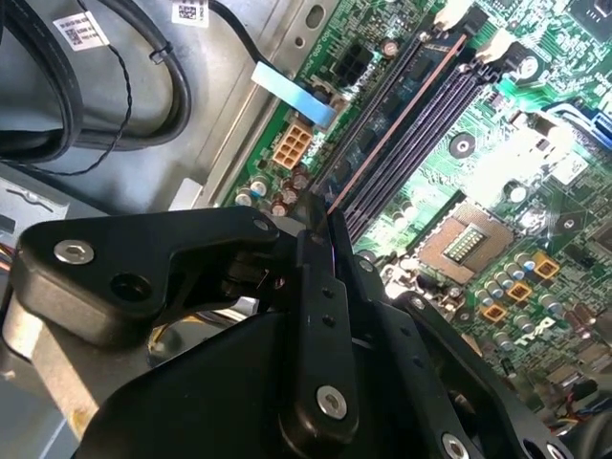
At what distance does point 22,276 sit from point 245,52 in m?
0.14

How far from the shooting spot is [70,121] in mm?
153

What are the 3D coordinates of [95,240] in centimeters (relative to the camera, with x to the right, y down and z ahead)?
(-4.1, 0.2, 7.3)

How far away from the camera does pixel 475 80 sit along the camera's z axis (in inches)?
6.01

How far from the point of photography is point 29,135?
0.532ft

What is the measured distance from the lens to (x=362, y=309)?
0.10 metres

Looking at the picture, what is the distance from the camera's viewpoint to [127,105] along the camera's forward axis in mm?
179

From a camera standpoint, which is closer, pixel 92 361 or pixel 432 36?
pixel 92 361

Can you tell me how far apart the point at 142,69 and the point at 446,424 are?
0.18m

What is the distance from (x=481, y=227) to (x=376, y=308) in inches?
4.76

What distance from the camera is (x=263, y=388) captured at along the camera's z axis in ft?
0.22

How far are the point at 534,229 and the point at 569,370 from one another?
11.3 centimetres

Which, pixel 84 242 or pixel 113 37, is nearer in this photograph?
pixel 84 242

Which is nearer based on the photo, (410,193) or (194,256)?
(194,256)

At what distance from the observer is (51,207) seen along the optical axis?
0.14 m

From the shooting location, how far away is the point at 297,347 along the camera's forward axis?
71 millimetres

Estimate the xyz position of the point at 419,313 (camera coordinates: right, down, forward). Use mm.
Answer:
(33, 25, 110)
